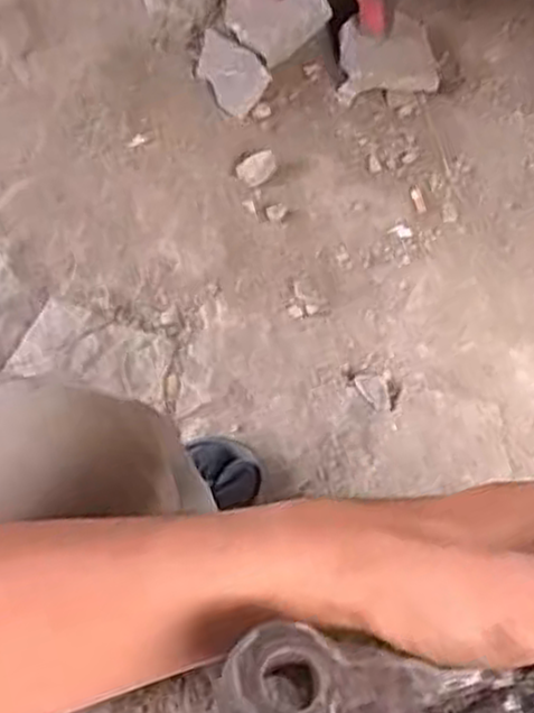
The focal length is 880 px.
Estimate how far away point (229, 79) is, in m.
1.024
